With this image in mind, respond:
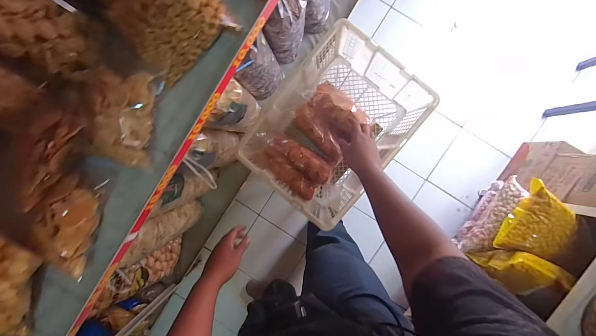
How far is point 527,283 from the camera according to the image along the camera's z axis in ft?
2.60

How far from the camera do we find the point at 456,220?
1293 millimetres

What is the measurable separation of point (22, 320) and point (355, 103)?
0.90 m

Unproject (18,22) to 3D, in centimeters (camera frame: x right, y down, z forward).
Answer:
(-37.4, -19.4, 35.8)

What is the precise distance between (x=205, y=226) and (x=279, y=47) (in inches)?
30.95

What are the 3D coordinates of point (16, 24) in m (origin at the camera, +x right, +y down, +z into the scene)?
(-0.375, -0.191, 0.357)

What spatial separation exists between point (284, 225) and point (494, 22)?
4.779ft

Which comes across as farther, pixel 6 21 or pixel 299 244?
pixel 299 244

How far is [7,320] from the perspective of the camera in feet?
1.39

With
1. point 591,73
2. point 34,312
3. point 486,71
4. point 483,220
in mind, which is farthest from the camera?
point 486,71

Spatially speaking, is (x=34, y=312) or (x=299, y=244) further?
(x=299, y=244)

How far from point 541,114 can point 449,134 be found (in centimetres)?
42.5

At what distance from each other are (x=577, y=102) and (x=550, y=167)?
32.7cm

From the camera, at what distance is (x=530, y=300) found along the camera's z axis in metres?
0.78

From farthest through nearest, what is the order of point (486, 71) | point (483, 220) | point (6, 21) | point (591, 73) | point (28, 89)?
1. point (486, 71)
2. point (591, 73)
3. point (483, 220)
4. point (28, 89)
5. point (6, 21)

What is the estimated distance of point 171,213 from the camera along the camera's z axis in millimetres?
907

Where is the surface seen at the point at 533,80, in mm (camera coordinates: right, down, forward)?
(1127, -418, 1284)

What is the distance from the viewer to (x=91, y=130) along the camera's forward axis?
40.3 cm

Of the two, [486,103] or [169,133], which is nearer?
[169,133]

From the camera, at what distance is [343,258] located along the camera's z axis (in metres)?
0.73

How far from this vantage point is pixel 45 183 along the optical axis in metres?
0.41

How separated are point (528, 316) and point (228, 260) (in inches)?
19.33

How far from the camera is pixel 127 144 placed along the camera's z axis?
0.41 metres
